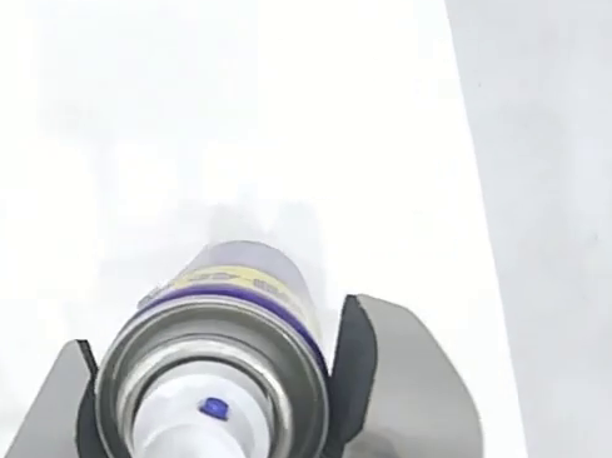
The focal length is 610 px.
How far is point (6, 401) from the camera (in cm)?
22.6
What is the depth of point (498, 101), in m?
0.71
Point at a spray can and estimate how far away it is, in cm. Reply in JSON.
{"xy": [210, 386], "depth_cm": 9.0}
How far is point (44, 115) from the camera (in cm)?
19.6
